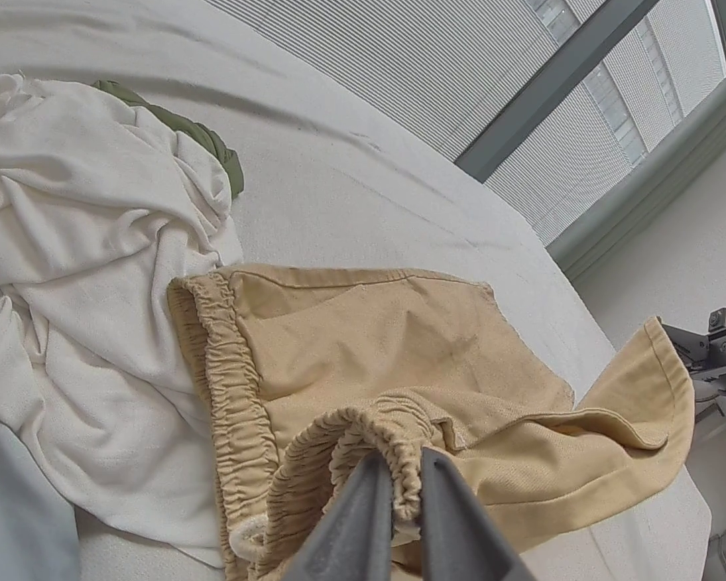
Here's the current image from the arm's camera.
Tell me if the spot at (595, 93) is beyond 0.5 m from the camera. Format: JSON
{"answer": true}
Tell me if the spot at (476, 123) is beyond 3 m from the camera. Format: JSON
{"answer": false}
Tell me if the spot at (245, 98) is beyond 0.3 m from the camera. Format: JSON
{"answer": true}
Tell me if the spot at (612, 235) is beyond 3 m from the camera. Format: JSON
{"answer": false}
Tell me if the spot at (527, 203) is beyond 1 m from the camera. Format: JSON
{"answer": true}
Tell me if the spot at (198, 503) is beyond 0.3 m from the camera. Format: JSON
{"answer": false}
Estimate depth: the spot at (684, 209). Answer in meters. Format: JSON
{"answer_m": 1.4}
